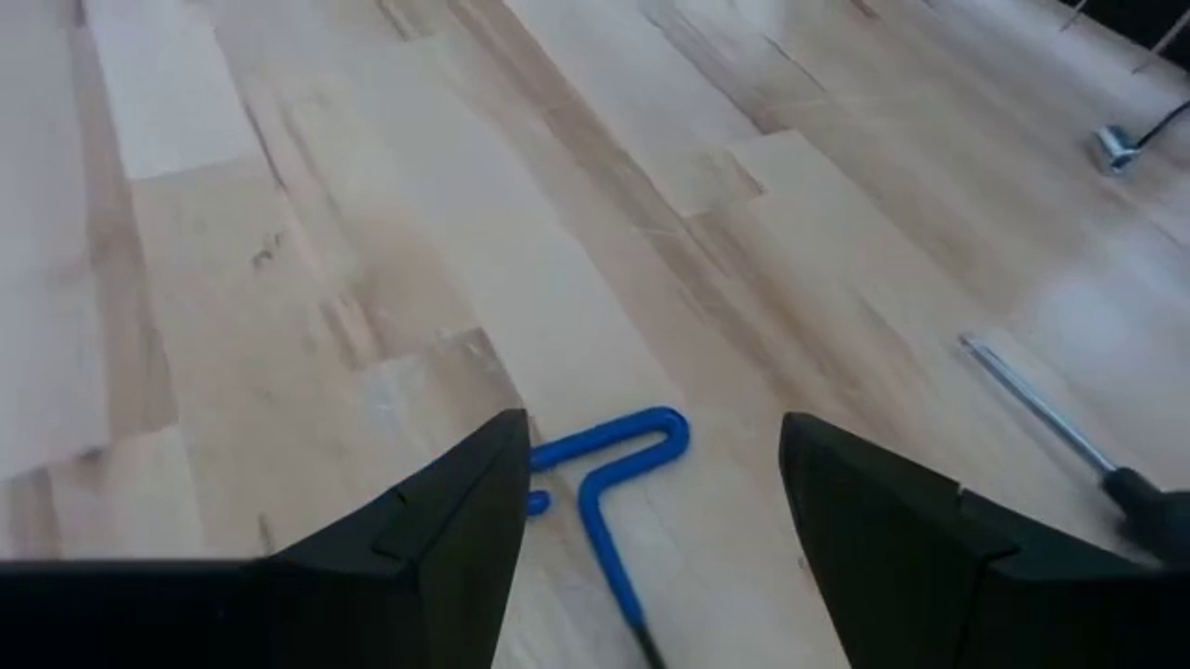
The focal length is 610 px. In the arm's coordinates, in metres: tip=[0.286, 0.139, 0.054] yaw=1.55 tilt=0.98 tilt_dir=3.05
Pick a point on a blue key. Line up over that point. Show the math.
Blue key: pixel (605, 472)
Where the gripper would land: (613, 545)
Gap right in the image ~ -0.002 m
Gap up in the image ~ 0.020 m
Image right, in the arm's axes = (cos(yaw), sin(yaw)) = (cos(1.55), sin(1.55)) = (0.021, 1.000)
Image up, in the arm's axes = (-sin(yaw), cos(yaw)) = (-1.000, 0.021)
Move = gap right * image right + gap up * image up = -0.002 * (0.021, 1.000) + 0.020 * (-1.000, 0.021) = (-0.020, -0.002) m
Goal = tip + move = (0.286, 0.139) + (-0.020, -0.002) = (0.266, 0.137) m
Length of the move = sqrt((-0.020)**2 + (-0.002)**2) = 0.02010 m
Lined up already (within 0.02 m)? 0.02010 >= 0.02, so no
